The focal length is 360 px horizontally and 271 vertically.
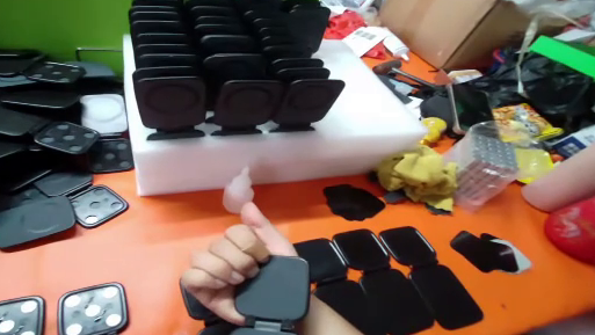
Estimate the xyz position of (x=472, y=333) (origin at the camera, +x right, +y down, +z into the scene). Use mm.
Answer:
(180, 231, 414)

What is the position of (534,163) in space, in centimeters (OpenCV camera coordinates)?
(29.8, -0.8, 49.9)

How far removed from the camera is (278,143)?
39.9 centimetres

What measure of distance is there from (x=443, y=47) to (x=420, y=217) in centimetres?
55.8

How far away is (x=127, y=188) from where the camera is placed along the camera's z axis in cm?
43.8

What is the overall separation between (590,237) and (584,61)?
1.270ft

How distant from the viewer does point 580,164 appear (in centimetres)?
52.7

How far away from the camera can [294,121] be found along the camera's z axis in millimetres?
392

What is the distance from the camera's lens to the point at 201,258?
276 mm

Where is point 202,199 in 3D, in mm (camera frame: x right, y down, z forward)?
(-123, 53, 453)

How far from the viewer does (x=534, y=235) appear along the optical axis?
54.0cm

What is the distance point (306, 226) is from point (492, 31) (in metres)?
0.675

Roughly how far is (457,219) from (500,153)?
0.130 m

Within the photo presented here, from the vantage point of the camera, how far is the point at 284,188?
0.492 meters

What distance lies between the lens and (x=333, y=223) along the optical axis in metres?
0.477

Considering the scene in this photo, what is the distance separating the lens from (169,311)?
35.3cm
